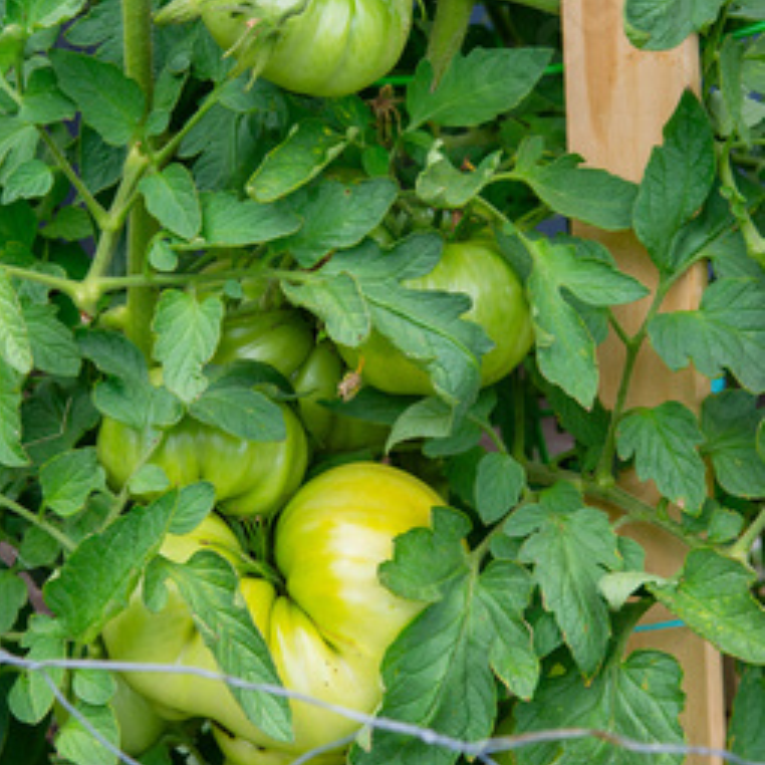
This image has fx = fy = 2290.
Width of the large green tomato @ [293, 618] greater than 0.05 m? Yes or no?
Yes

